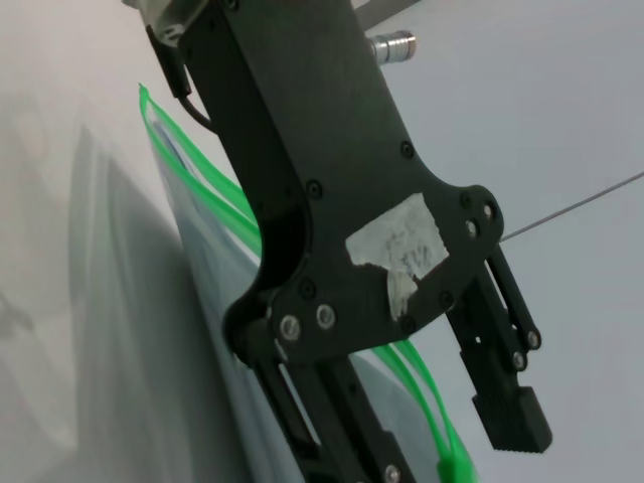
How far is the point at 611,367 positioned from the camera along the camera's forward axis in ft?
1.51

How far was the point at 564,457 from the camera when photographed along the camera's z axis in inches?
17.33

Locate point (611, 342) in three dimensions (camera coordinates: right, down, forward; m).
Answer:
(0.215, 0.076, 0.468)

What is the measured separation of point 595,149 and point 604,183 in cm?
3.8

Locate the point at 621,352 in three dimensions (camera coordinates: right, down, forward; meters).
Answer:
(0.220, 0.083, 0.462)

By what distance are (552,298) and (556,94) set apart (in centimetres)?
21.8

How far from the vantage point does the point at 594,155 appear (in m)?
0.55

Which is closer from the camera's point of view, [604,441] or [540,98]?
[604,441]

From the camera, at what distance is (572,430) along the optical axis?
1.468ft

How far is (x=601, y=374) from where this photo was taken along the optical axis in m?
0.46

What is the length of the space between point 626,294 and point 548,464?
0.481 feet

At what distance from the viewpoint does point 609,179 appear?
0.54 m

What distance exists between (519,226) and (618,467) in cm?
20.8

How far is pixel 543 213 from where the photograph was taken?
1.769 feet

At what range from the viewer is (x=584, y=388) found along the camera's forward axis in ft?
1.50
